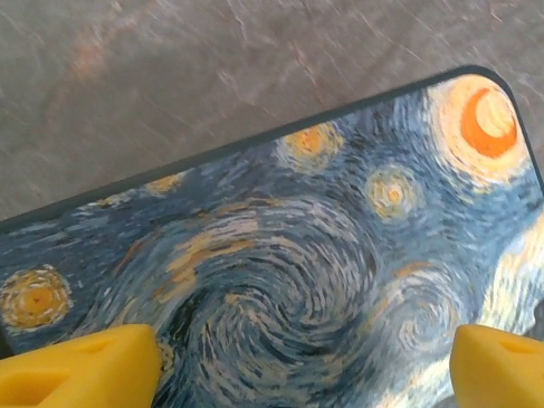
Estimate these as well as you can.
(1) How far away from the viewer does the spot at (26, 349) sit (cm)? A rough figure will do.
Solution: 9
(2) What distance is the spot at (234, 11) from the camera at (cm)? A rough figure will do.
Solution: 18
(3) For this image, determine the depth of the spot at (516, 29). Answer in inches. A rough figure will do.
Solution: 8
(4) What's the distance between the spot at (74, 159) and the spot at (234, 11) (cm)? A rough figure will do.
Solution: 9
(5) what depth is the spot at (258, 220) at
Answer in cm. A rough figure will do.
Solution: 10
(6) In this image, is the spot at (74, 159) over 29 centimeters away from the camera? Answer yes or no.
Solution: no
